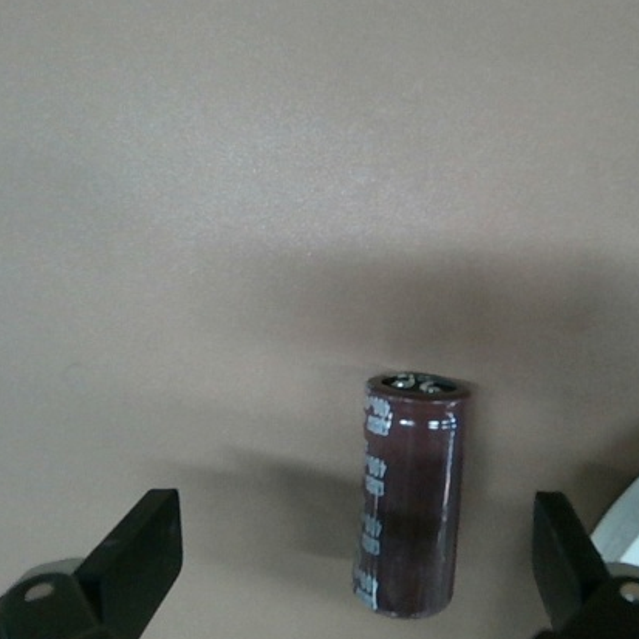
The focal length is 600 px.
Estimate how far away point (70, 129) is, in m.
0.188
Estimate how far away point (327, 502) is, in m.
0.191
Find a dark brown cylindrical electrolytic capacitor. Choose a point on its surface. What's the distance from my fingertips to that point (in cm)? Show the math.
Where the fingertips would meet: pixel (357, 524), depth ≈ 16.4 cm
Dark brown cylindrical electrolytic capacitor: pixel (415, 410), depth ≈ 16.0 cm
Forward = object depth - fingertip depth = 16.0 - 16.4 = -0.4 cm
Right of the fingertips ≈ 1.6 cm
Down from the fingertips ≈ -3.2 cm
Straight-line distance = √(forward² + right² + down²) = √((-0.4)² + 1.6² + (-3.2)²) = 3.6 cm
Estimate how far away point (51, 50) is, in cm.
18.7
